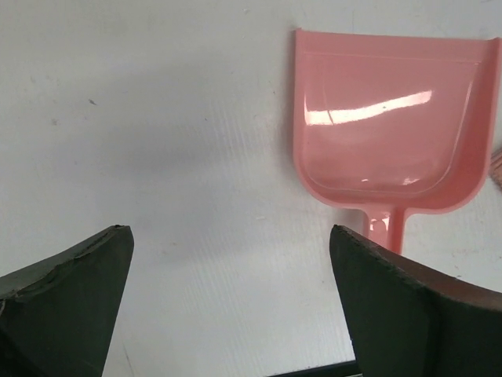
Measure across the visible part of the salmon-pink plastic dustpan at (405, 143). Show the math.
Physical size ≈ 14.3 cm
Edge pixels: (294, 139), (490, 147)
Size in pixels = √((490 - 294)² + (147 - 139)²) = 196 px
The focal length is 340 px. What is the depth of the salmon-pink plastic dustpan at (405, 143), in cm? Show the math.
Depth = focal length × physical size / size in pixels = 340 × 14.3 / 196 = 24.8 cm
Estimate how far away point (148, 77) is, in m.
0.259
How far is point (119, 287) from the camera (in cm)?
13.6
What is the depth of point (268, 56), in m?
0.253
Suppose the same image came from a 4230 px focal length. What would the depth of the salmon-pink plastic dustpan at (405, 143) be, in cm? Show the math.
Depth = focal length × physical size / size in pixels = 4230 × 14.3 / 196 = 308.6 cm
